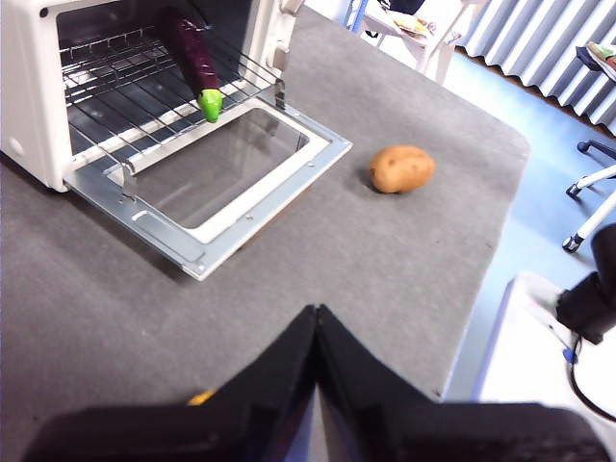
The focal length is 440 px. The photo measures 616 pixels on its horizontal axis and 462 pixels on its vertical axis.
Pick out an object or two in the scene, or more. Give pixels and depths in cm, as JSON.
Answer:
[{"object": "brown potato", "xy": [401, 168], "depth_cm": 55.8}, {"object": "grey table", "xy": [385, 260], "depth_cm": 51.0}, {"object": "oven", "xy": [24, 115], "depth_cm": 34.9}]

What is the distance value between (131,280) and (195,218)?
0.098m

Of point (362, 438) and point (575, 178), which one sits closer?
point (362, 438)

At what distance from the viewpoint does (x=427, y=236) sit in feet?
1.836

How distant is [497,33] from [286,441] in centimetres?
342.6

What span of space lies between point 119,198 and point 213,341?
0.153m

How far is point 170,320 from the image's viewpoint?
384 mm

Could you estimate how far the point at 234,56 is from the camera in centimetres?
56.8

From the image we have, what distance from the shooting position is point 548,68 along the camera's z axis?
293.6 cm

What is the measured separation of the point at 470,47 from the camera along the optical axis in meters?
3.094

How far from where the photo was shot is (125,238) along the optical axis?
423 millimetres

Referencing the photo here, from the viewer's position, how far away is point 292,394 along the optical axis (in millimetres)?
85

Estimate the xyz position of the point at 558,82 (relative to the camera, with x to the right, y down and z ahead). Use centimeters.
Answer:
(161.8, -99.3, 292.1)

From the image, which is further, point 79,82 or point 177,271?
point 79,82

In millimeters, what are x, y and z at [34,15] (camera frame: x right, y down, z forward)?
(-182, -140, 282)

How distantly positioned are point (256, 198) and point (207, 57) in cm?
16.4

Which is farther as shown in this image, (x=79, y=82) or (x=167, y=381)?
(x=79, y=82)

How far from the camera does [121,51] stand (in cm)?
55.8
